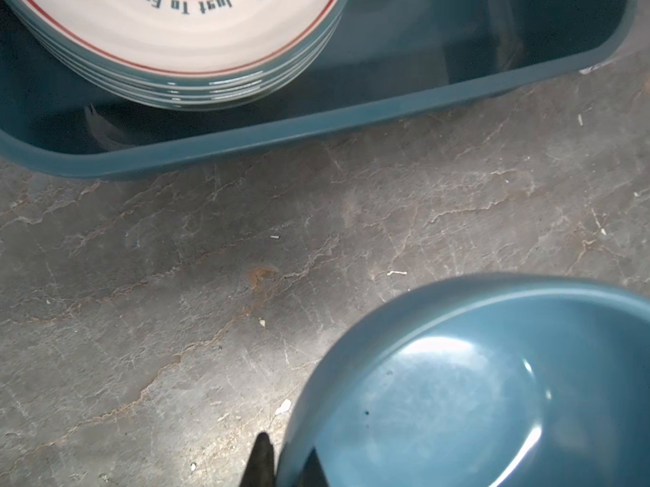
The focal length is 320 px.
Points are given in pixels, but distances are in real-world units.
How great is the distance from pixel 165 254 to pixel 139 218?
0.99 inches

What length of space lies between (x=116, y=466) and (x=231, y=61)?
0.223m

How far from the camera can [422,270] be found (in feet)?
0.803

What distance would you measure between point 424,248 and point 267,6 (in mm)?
176

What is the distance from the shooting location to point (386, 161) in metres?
0.240

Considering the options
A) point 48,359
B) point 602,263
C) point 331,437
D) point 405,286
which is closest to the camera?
point 331,437

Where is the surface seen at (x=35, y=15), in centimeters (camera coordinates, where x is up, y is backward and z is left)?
(9.6, -13.4, 13.0)

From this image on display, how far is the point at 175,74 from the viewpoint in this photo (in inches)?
6.04

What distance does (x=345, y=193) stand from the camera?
0.750 feet

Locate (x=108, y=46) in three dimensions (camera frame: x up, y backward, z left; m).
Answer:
(0.088, -0.147, 0.104)

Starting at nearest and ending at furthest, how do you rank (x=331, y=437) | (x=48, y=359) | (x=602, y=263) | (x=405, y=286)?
(x=331, y=437) → (x=48, y=359) → (x=405, y=286) → (x=602, y=263)

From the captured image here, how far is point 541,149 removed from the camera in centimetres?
28.8

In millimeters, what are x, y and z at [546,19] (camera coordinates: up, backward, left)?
(144, -254, -150)

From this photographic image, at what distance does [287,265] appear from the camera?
0.694 feet

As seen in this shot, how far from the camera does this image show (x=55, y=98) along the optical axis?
0.164 metres

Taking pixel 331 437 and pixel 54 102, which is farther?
pixel 54 102

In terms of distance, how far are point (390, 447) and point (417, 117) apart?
210 mm

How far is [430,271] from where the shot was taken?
0.247 meters

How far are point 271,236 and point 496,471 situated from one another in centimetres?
15.5

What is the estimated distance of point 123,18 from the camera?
0.523 ft

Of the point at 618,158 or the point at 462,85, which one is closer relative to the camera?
the point at 462,85

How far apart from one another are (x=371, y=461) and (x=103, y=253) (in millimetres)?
173

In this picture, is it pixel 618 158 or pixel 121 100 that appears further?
pixel 618 158
